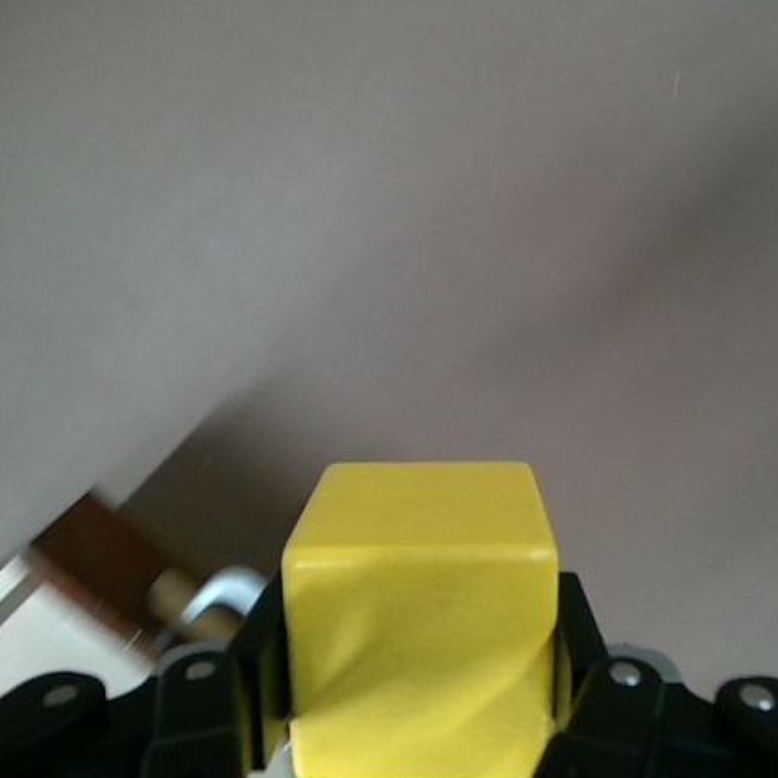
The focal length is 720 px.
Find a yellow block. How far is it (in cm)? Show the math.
Position in the image: (420, 566)
Endpoints: (287, 624), (553, 624)
Apparent size = 553 - 287 = 266 px
Physical size ≈ 4.8 cm
Distance from the camera = focal length × physical size / apparent size = 720 × 4.8 / 266 = 13.0 cm
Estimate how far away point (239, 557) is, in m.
0.522
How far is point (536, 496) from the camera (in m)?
0.153
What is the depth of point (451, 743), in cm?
13.2
